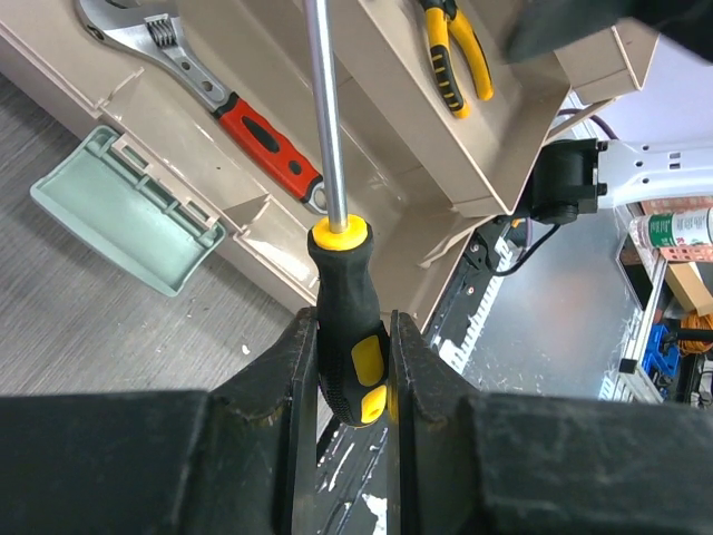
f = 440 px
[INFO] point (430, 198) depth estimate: 17.9 in.
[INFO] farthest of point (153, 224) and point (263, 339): Point (263, 339).
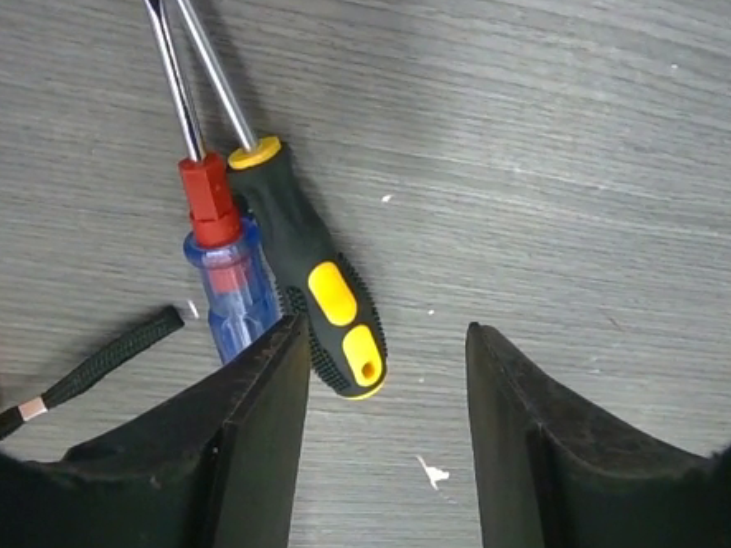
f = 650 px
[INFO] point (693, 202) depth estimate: 7.9 in.
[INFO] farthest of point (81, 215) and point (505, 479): Point (81, 215).
